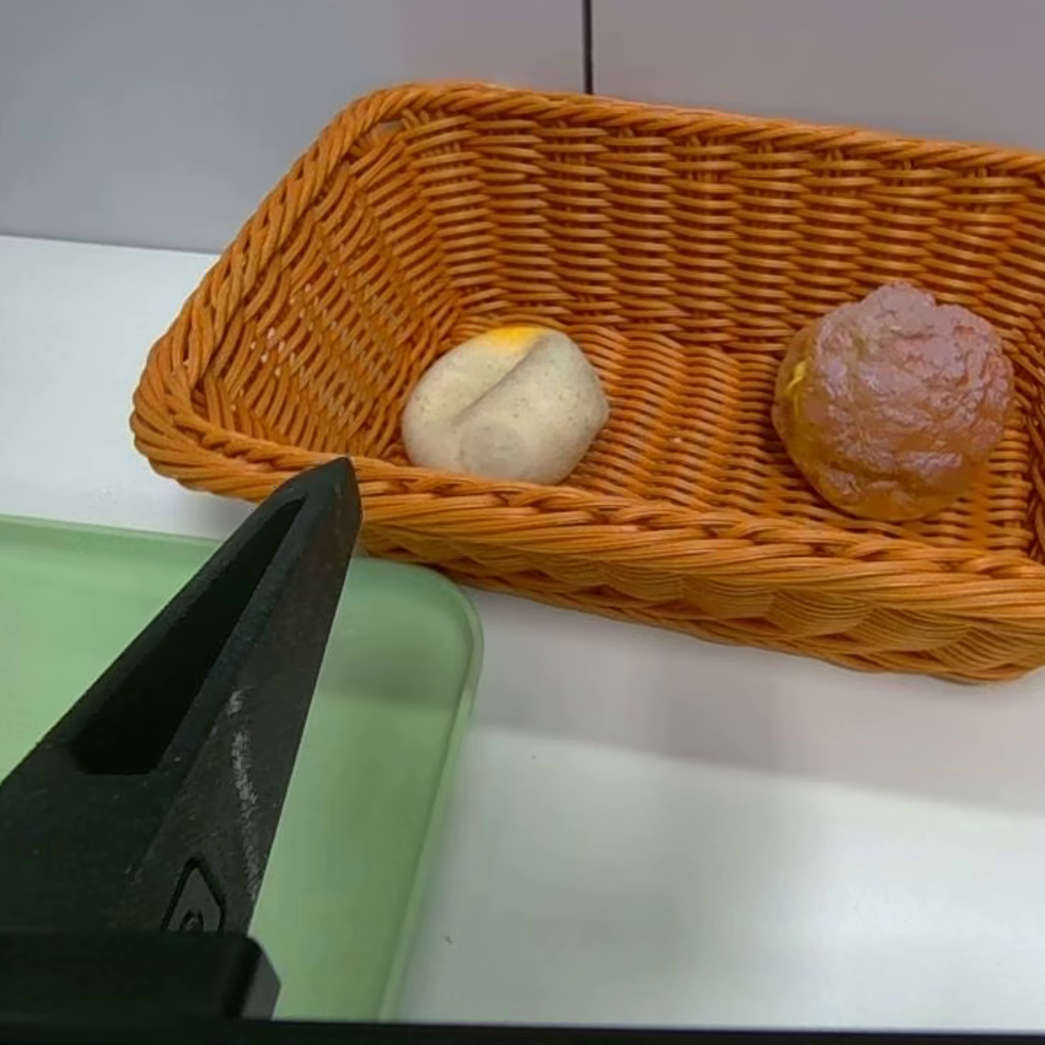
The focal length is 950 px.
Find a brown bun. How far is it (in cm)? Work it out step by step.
Pixel: (891, 396)
Endpoints: (785, 356), (991, 449)
Span in the image = sqrt((991 - 785)**2 + (449 - 356)**2) = 226 px
Physical span ~ 7.2 cm
Depth = focal length * physical span / span in the image = 950 * 7.2 / 226 = 30.3 cm
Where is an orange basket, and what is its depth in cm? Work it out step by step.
Pixel: (665, 230)
Endpoints: (704, 636), (771, 119)
Span in the image = sqrt((771 - 704)**2 + (636 - 119)**2) = 521 px
Physical span ~ 17.9 cm
Depth = focal length * physical span / span in the image = 950 * 17.9 / 521 = 32.6 cm
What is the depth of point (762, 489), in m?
0.329
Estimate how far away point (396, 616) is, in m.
0.310
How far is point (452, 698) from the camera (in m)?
0.294
